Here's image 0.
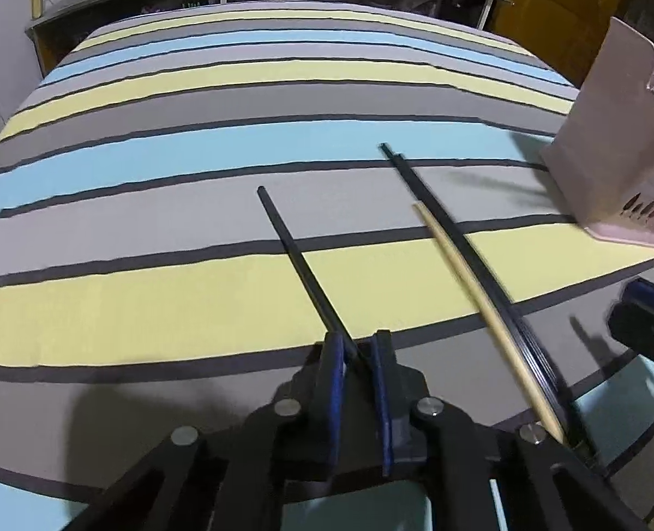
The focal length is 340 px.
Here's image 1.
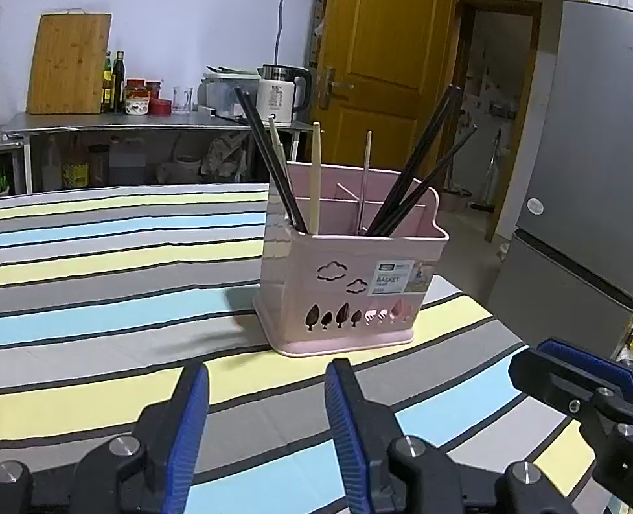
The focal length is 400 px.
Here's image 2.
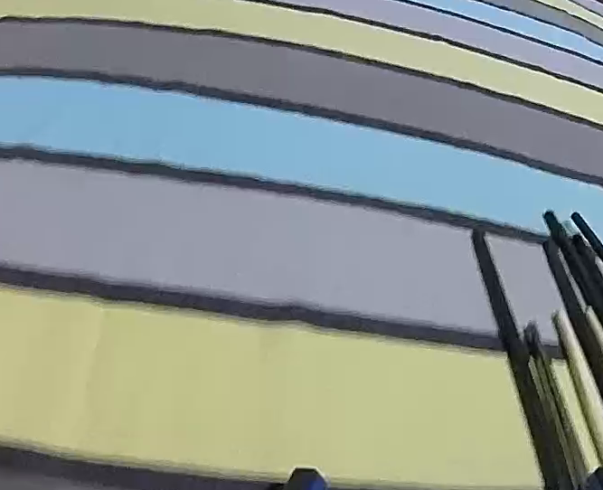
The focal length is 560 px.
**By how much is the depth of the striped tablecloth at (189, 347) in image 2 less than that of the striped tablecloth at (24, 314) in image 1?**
14 cm

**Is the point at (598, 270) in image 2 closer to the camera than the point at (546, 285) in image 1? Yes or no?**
Yes

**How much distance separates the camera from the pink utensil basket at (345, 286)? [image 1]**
32 cm

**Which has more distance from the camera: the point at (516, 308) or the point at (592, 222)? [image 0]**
The point at (592, 222)

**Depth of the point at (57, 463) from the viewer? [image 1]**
18 cm

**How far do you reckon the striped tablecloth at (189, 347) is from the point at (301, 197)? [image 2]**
7 cm

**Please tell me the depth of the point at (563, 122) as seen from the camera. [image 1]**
96 cm

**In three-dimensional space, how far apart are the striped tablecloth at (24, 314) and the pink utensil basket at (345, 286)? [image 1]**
29 cm

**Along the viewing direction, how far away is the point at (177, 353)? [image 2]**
14 cm

